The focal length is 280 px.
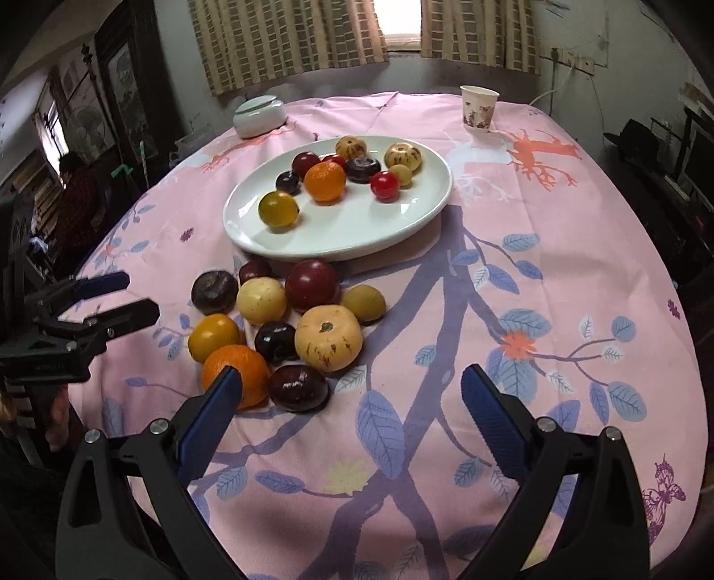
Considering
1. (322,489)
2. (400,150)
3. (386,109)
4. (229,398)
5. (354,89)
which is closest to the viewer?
(229,398)

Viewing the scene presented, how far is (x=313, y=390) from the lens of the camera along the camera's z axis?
14.8cm

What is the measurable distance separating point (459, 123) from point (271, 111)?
1.390 ft

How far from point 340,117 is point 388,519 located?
0.660 metres

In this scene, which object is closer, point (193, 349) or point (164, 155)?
point (193, 349)

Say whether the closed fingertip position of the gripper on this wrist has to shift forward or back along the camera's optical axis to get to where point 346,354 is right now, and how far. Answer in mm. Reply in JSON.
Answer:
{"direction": "forward", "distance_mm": 29}

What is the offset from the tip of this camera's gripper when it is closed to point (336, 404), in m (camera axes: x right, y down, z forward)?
(-0.012, 0.035, 0.034)

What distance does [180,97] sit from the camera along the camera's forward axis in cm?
111.5

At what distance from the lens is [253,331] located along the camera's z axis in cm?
20.1

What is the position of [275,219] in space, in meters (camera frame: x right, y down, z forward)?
(-0.077, -0.071, 0.256)

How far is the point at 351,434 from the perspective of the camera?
0.148 meters

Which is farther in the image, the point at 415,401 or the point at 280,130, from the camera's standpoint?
the point at 280,130

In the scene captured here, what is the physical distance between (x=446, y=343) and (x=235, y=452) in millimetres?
156

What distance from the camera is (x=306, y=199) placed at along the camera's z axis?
30.6cm

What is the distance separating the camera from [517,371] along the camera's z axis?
15.0 centimetres

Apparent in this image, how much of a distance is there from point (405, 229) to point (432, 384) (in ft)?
0.376

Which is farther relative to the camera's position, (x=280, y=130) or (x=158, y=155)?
(x=158, y=155)

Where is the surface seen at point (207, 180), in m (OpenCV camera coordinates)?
(-0.270, -0.206, 0.427)

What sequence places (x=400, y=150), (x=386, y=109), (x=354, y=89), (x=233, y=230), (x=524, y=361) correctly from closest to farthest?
(x=524, y=361), (x=233, y=230), (x=400, y=150), (x=386, y=109), (x=354, y=89)

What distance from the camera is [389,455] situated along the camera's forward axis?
0.450 feet

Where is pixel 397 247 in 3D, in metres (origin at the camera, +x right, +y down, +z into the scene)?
(0.040, -0.040, 0.242)

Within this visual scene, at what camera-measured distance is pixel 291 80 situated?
100.8cm

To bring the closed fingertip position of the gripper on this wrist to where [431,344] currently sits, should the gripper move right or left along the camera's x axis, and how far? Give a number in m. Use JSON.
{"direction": "right", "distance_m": 0.052}

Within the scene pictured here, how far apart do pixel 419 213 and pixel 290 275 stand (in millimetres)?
140

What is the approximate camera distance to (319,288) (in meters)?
0.190

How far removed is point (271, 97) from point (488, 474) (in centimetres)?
76.9

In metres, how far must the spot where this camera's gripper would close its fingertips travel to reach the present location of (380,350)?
0.056
